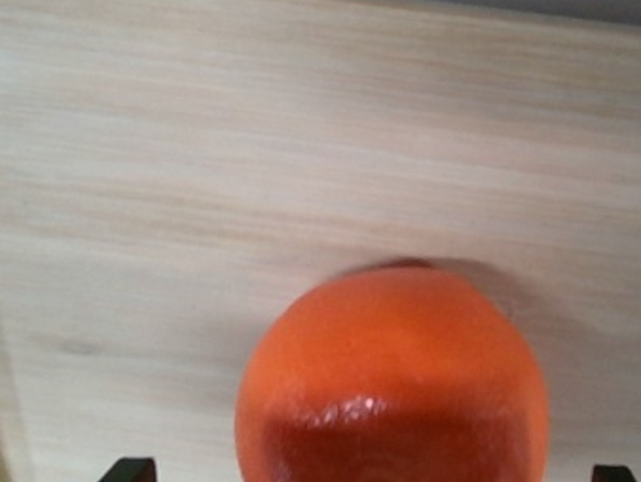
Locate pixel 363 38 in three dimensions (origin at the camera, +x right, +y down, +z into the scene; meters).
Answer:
(0.011, -0.049, 0.178)

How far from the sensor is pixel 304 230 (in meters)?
0.200

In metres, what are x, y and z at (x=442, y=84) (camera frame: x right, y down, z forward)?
(0.030, -0.038, 0.178)

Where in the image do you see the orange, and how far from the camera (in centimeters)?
(391,420), 15.7 centimeters

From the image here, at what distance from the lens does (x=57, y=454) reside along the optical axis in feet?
0.811

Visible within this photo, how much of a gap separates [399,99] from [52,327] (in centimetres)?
12.3

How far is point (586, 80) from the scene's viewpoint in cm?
17.0

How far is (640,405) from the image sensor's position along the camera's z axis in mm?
200

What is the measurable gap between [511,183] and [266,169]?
0.064m

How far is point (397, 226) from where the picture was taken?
19.4 cm

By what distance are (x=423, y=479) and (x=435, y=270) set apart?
0.182ft

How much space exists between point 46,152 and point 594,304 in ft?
0.499

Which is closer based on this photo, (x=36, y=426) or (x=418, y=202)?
(x=418, y=202)

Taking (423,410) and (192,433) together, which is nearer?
(423,410)

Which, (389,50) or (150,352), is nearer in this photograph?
(389,50)

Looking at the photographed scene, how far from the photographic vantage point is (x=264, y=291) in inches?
8.24

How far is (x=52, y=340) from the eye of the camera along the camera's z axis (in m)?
0.230

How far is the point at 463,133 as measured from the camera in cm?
18.1
